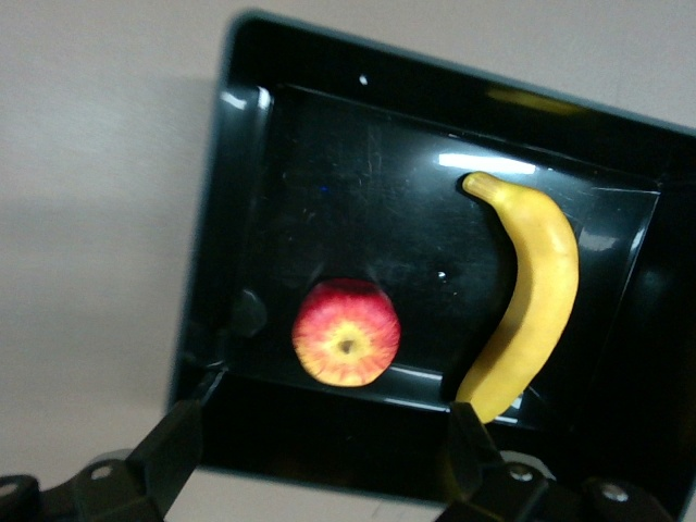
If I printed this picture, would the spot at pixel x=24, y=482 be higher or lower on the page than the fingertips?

lower

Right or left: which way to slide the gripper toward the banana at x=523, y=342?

right

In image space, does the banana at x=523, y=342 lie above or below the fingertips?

above

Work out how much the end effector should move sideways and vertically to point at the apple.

0.007 m right, 0.014 m up

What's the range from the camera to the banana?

0.295 m

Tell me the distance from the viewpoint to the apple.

0.262 m

